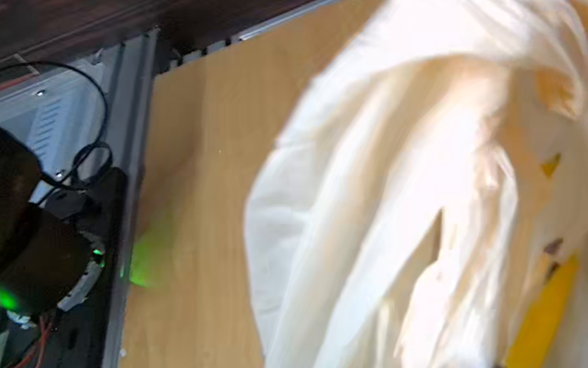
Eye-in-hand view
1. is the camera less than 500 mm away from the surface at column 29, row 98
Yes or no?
no
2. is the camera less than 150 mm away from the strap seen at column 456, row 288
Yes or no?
yes
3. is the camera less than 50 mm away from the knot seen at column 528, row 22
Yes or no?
no
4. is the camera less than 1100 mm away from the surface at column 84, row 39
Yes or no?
yes
